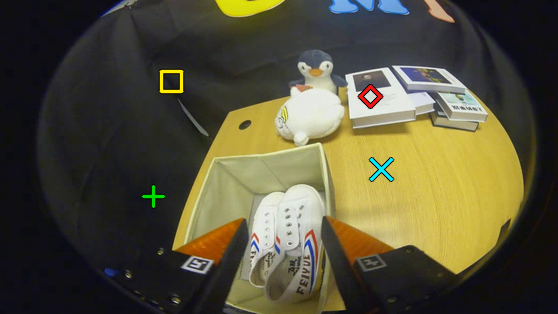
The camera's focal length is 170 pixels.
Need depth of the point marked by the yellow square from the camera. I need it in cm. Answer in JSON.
{"value_cm": 69.9}
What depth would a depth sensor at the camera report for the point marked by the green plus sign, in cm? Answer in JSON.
{"value_cm": 60.1}
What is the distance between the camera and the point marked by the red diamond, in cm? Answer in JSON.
{"value_cm": 38.4}
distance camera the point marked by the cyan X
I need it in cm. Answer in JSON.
{"value_cm": 33.1}
